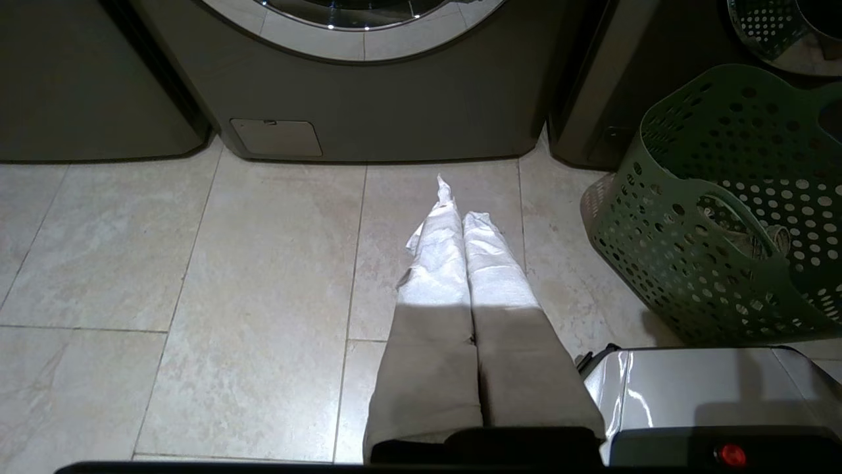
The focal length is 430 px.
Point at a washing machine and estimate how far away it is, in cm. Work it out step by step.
Position in the image: (325, 79)
Opposite edges: (183, 80), (558, 80)
Span in pixels = 558 - 183 = 375 px
Physical span ≈ 64.3 cm
Distance from the camera = focal length × physical span / span in pixels = 430 × 64.3 / 375 = 73.7 cm
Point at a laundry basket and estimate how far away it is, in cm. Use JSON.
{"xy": [697, 270], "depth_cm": 63.2}
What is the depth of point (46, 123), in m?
0.806
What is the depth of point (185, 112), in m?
0.845
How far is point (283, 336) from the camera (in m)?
0.781
